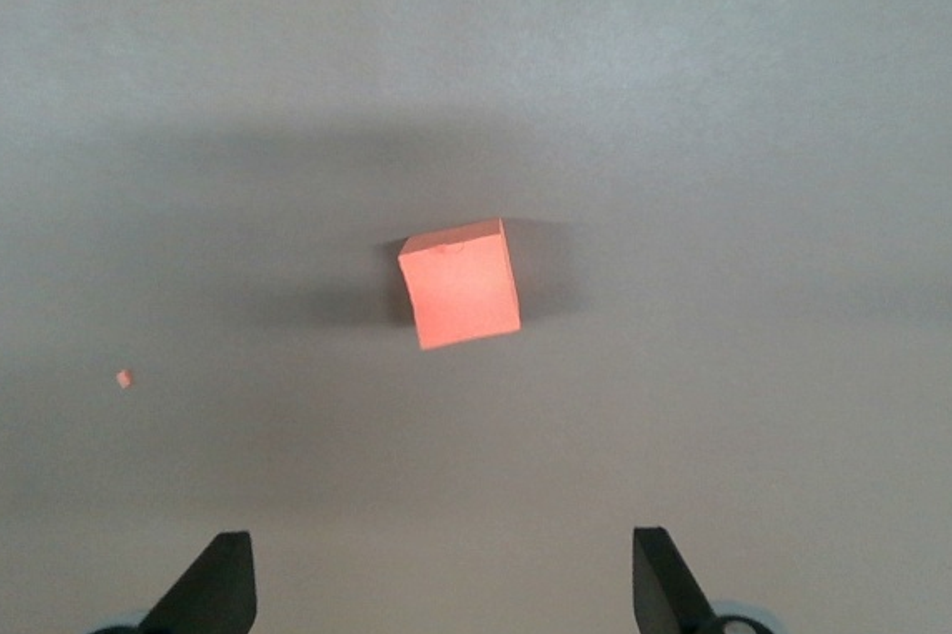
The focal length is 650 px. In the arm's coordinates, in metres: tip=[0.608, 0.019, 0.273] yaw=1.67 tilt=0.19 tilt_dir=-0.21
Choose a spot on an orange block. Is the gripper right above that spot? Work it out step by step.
Orange block: at (458, 268)
Where the gripper would land: (486, 296)
Error right in the picture ≈ -0.016 m
Error up in the picture ≈ 0.016 m
Picture right, in the arm's axes = (cos(yaw), sin(yaw)) = (cos(1.67), sin(1.67)) = (-0.099, 0.995)
Picture up, in the arm's axes = (-sin(yaw), cos(yaw)) = (-0.995, -0.099)
Move = error right * picture right + error up * picture up = -0.016 * (-0.099, 0.995) + 0.016 * (-0.995, -0.099) = (-0.014, -0.018) m
Target = tip + move = (0.608, 0.019) + (-0.014, -0.018) = (0.594, 0.001) m
Length of the move = sqrt((-0.014)^2 + (-0.018)^2) = 0.023 m
Lined up (within 0.02 m)? 0.023 >= 0.02, so no
